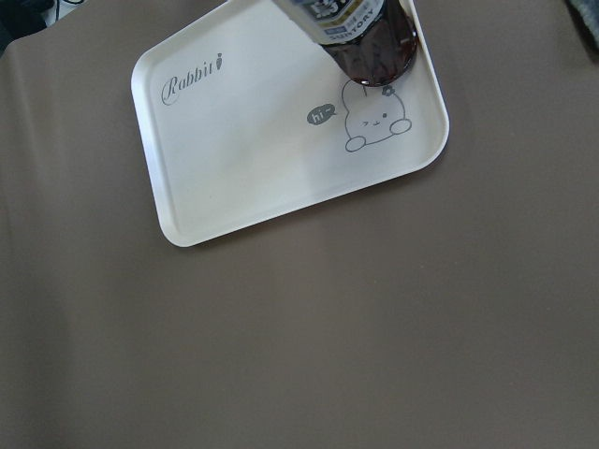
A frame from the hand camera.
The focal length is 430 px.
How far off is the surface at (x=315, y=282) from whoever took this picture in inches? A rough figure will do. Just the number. 16
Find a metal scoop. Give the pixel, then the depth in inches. not found
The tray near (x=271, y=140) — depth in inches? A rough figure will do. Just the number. 16
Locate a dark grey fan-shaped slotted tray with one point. not in frame
